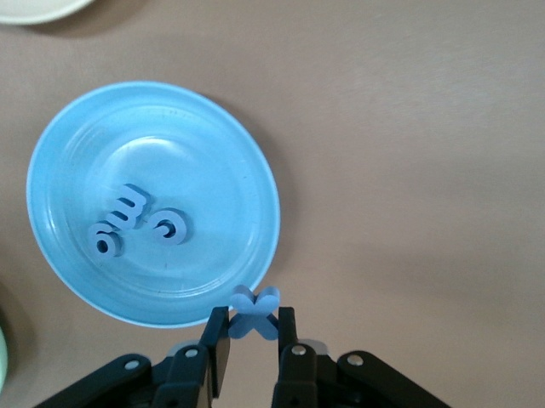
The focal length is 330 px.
camera to the spot at (165, 340) distance pls
Measure in millimeters. Say it as you would aloud. -> Three hundred thirteen millimetres.
How far is the spot at (244, 280) to the spot at (11, 144) (millimeters)? Say it as you would aloud. -> Two hundred twenty-four millimetres.
need distance the spot at (415, 153) to the spot at (76, 313)
Measure in millimeters. Say it as you would aloud. -> Three hundred thirty-six millimetres.
Depth reading at the spot at (76, 313) (millimeters)? Say it as you would aloud. -> Three hundred ten millimetres.
Which is closest to the camera between the spot at (415, 153) and the spot at (382, 332)? -> The spot at (415, 153).
Tell me how far into the scene the spot at (11, 144) sits, measured from the camera. Measure in millimeters. Say it as you would aloud. -> Two hundred seventy-one millimetres.
